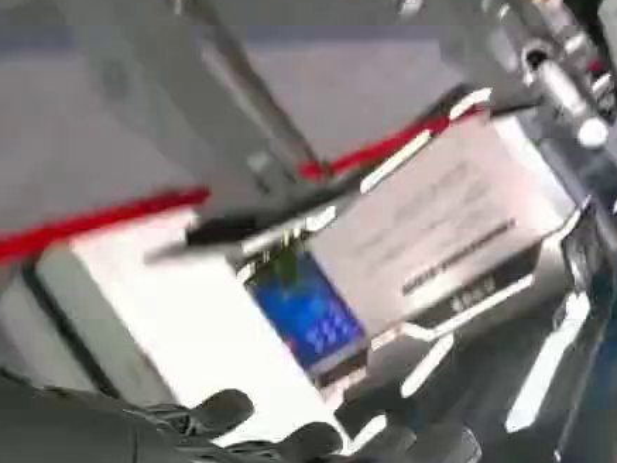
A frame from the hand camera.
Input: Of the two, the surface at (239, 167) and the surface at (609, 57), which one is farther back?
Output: The more distant is the surface at (609, 57).
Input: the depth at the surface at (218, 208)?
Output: The surface at (218, 208) sits about 145 cm away.
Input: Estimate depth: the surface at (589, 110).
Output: The depth is 183 cm.
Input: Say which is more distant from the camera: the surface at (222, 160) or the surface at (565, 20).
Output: That's the surface at (565, 20).
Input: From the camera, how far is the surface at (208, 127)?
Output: It's roughly 138 cm from the lens.
